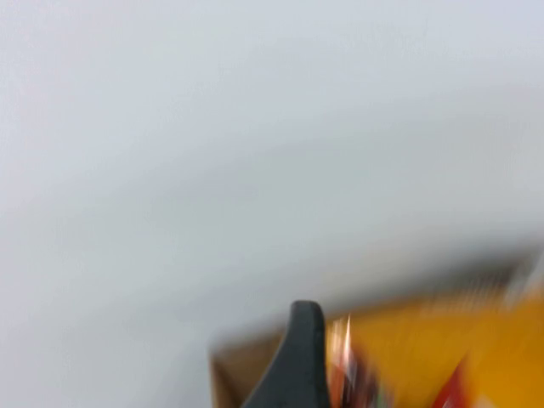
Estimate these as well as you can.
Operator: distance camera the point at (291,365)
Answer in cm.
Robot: approximately 8.3 centimeters
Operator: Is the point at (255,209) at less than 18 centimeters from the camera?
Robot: nope
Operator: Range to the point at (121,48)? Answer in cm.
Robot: approximately 27.5 centimeters
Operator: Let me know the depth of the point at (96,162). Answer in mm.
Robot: approximately 303 millimeters
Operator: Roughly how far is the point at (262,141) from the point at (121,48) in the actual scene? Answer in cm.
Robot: approximately 9.8 centimeters
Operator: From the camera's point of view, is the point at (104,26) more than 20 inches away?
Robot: nope
